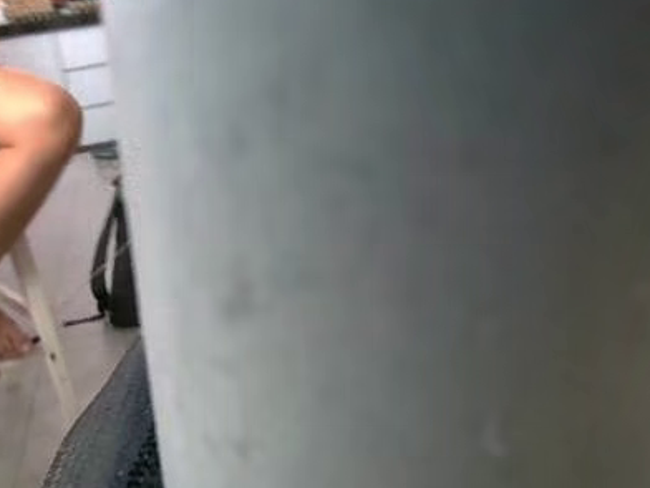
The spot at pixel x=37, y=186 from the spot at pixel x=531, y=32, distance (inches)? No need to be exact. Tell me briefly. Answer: My estimate is 43 inches.
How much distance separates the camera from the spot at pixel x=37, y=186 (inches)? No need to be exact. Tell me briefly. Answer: Roughly 40 inches.
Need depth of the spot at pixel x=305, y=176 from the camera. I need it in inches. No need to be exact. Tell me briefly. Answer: I'd estimate 2 inches.
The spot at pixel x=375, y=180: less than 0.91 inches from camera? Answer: no
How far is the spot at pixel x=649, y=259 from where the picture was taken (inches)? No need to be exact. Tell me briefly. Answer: Its depth is about 2 inches.
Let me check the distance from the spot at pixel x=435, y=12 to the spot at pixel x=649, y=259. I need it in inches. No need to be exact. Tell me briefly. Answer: 1 inch
